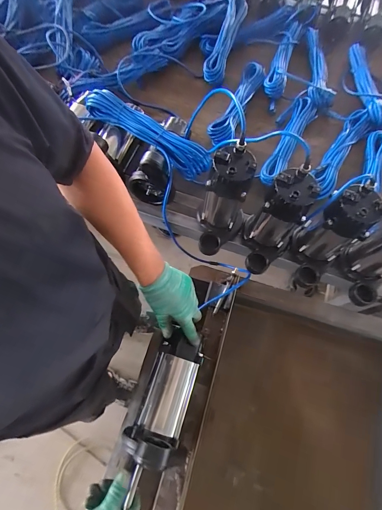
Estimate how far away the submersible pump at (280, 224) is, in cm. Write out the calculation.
Edges: (310, 167), (245, 265)
Physical size: about 26.0 cm
Apparent size = sqrt((310 - 245)^2 + (265 - 167)^2) = 118 px
Focal length: about 280 px
Distance from the camera = focal length * physical size / apparent size = 280 * 26.0 / 118 = 61.7 cm
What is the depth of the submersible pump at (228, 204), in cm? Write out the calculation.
Edges: (238, 142), (206, 255)
Physical size: about 26.7 cm
Apparent size = sqrt((238 - 206)^2 + (255 - 142)^2) = 117 px
Distance from the camera = focal length * physical size / apparent size = 280 * 26.7 / 117 = 63.9 cm
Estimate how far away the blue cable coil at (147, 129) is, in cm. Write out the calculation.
Edges: (90, 93), (207, 170)
Physical size: about 35.6 cm
Apparent size = sqrt((207 - 90)^2 + (170 - 93)^2) = 140 px
Distance from the camera = focal length * physical size / apparent size = 280 * 35.6 / 140 = 71.2 cm
